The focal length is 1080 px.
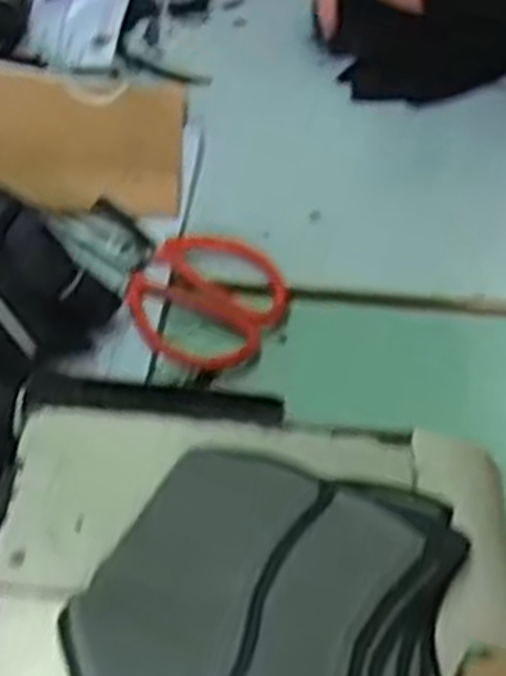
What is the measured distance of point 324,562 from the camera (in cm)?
44.7

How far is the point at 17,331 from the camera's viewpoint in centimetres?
65.2

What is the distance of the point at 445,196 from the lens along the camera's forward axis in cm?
75.1

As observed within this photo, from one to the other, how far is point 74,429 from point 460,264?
0.33m

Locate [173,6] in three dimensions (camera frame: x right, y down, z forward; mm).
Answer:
(-65, -275, 869)

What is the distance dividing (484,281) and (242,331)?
6.31 inches

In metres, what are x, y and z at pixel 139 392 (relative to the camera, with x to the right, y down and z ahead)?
(-0.067, 0.032, 0.639)

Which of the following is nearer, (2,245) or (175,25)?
(2,245)

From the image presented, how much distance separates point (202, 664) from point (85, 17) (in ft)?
1.94

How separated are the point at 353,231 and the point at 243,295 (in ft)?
0.30

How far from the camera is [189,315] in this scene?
0.71 metres

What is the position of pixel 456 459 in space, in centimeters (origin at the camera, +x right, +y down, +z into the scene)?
(8.7, 5.1, 49.2)

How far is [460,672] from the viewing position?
1.445 ft

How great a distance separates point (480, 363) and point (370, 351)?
2.61 inches

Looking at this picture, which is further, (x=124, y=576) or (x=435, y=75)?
(x=435, y=75)

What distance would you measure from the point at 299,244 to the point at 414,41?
0.21m

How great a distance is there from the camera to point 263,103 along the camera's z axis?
0.82m

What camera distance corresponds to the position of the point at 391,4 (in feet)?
2.69

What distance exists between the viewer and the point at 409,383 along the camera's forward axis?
0.69 m

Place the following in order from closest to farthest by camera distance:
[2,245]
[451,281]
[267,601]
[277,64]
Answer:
1. [267,601]
2. [2,245]
3. [451,281]
4. [277,64]

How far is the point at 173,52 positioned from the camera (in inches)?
33.69

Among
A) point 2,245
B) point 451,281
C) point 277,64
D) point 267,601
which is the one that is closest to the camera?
point 267,601

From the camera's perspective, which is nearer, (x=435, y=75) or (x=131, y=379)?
(x=131, y=379)
